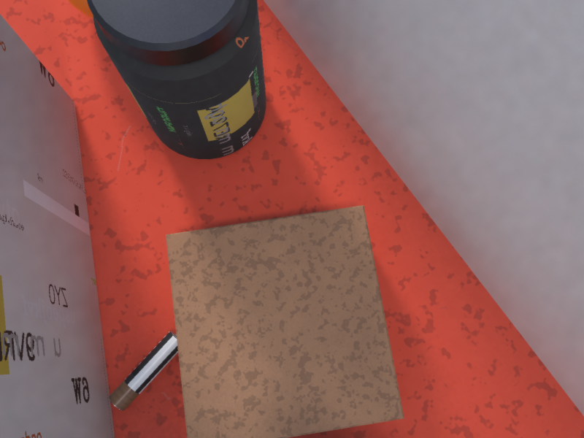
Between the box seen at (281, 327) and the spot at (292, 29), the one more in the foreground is the box seen at (281, 327).
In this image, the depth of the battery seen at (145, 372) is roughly 11.4 in.
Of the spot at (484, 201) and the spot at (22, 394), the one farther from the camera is the spot at (484, 201).
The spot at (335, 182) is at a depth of 12.8 in.
